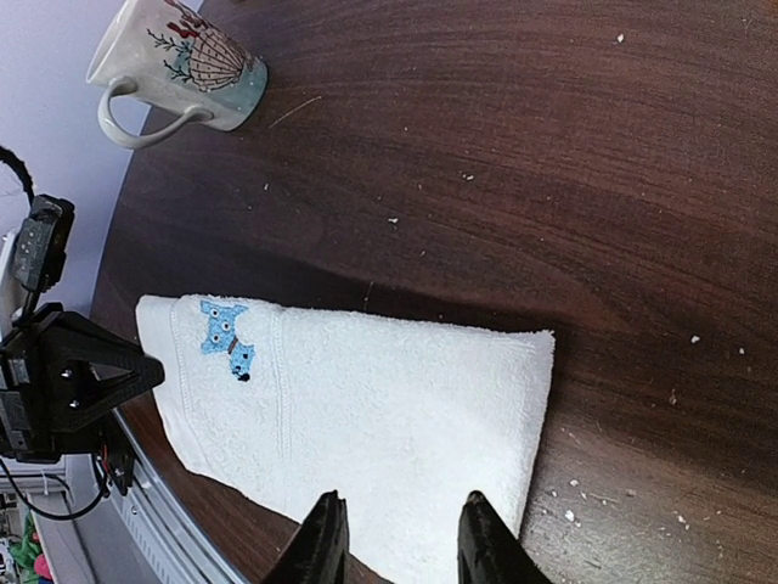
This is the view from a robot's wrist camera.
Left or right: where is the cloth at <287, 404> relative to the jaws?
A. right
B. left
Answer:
B
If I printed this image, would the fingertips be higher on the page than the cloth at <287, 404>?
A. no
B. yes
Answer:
A
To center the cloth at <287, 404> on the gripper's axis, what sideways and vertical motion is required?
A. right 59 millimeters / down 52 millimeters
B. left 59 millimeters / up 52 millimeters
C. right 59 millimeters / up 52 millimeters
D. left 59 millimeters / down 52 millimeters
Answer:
D
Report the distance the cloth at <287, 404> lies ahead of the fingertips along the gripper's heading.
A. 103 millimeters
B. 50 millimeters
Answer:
A
